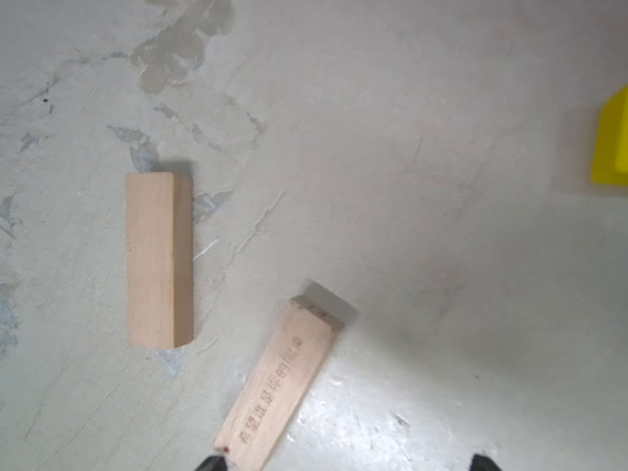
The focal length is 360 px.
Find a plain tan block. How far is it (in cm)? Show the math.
Pixel: (159, 261)
Edge pixels: (159, 172), (160, 348)
Apparent span = sqrt((160 - 159)^2 + (348 - 172)^2) = 176 px
Physical span ≈ 7.6 cm
Distance = focal length * physical span / apparent span = 360 * 7.6 / 176 = 15.5 cm
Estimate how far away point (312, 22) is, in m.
0.158
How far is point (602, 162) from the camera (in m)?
0.130
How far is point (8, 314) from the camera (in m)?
0.200
